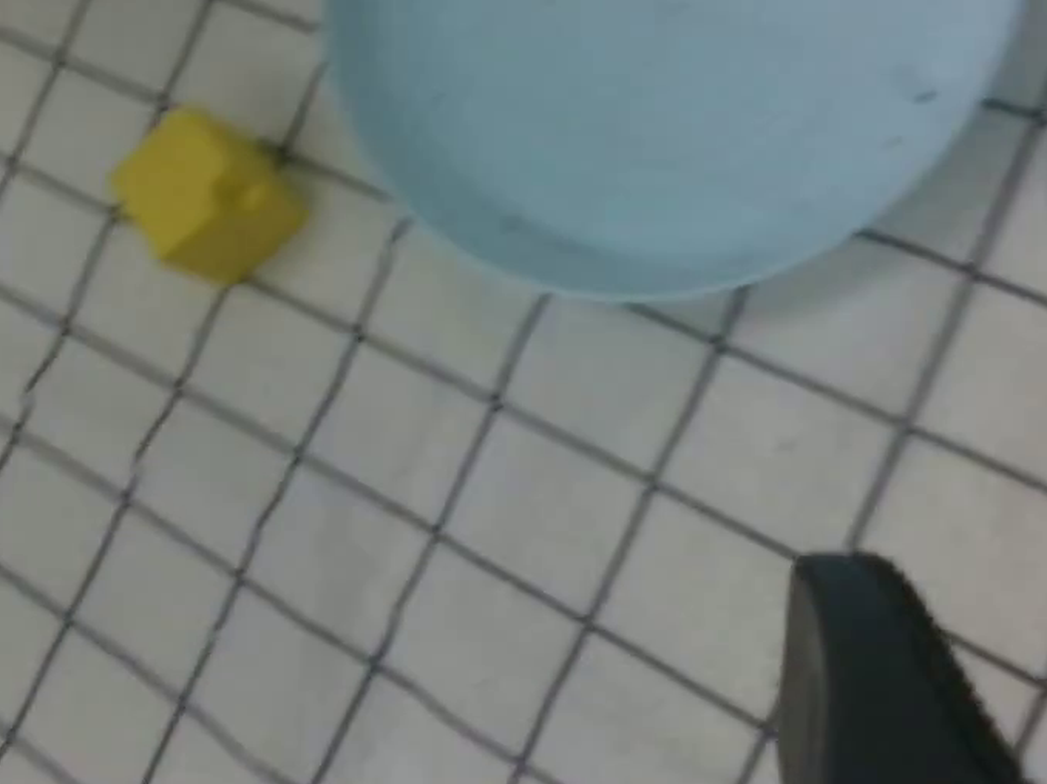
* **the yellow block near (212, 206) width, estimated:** 4.8cm
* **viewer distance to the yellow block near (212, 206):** 38.6cm
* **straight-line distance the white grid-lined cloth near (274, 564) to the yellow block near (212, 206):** 10.2cm
